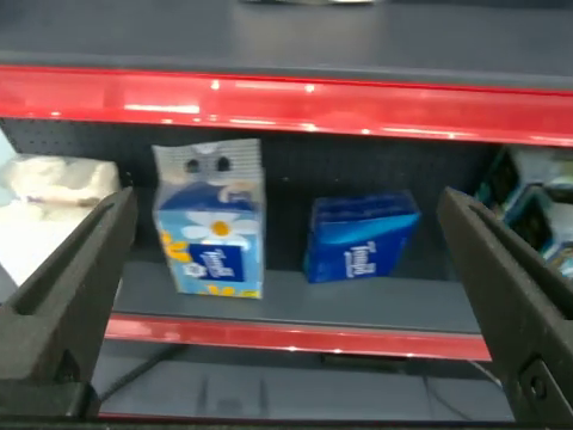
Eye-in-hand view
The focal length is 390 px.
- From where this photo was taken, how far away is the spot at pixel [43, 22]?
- 34.3 cm.
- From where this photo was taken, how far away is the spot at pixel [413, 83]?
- 30.2 cm.
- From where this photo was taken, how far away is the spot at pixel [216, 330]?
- 59.8 cm.
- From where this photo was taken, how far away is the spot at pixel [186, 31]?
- 33.5 cm.
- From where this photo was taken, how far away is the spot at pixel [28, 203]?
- 54.6 cm.
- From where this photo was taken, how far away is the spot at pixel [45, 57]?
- 29.5 cm.
